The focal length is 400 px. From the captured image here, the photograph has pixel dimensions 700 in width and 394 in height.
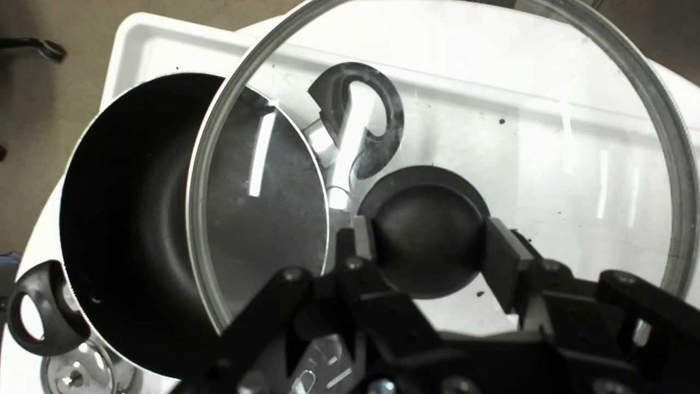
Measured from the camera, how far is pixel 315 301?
115 millimetres

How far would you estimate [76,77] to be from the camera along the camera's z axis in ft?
4.491

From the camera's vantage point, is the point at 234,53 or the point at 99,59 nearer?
the point at 234,53

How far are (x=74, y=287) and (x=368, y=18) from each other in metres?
0.358

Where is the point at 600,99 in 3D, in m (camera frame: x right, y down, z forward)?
(0.213, -0.084, 0.343)

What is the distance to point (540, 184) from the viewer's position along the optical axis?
1.152 ft

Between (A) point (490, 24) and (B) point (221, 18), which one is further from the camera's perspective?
(B) point (221, 18)

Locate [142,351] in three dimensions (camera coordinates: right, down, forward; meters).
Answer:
(-0.177, 0.129, 0.340)

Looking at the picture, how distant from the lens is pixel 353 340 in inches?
4.66

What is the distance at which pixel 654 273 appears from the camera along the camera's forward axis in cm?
32.9

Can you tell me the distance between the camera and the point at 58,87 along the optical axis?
4.562ft

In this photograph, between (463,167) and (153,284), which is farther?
(153,284)

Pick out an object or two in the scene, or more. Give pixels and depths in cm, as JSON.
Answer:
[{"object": "round black knob", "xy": [426, 232], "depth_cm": 16.0}]

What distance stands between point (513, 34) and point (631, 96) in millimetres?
112

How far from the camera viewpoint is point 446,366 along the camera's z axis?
7.7cm

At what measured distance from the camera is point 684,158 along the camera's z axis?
0.185 m

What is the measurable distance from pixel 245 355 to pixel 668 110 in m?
0.210

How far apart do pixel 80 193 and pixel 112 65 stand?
158 millimetres
